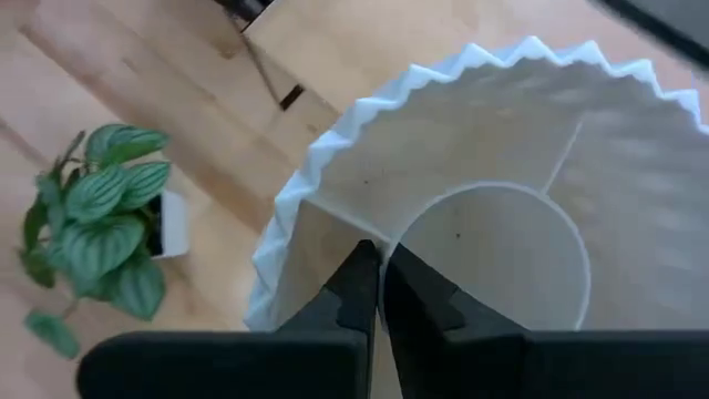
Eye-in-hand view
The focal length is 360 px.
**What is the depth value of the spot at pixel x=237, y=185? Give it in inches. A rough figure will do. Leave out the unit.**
17

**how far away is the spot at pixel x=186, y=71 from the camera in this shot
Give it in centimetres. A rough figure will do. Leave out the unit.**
45

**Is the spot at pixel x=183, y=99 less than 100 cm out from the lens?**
Yep

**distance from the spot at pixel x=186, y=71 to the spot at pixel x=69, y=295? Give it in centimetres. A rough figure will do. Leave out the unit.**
30

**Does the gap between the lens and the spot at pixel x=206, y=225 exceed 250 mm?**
Yep

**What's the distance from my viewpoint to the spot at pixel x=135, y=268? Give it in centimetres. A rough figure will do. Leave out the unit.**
30

